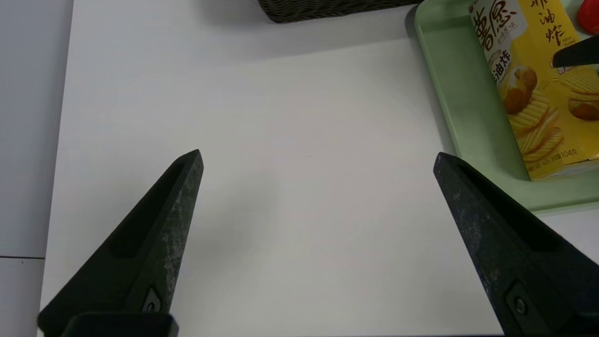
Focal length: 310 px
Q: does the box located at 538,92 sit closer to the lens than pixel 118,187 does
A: Yes.
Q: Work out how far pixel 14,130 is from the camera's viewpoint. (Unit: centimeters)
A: 31.6
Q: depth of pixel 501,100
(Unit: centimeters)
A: 33.6
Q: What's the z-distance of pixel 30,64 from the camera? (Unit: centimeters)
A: 34.5
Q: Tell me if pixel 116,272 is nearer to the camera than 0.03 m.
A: No.
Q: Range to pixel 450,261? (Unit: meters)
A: 0.287
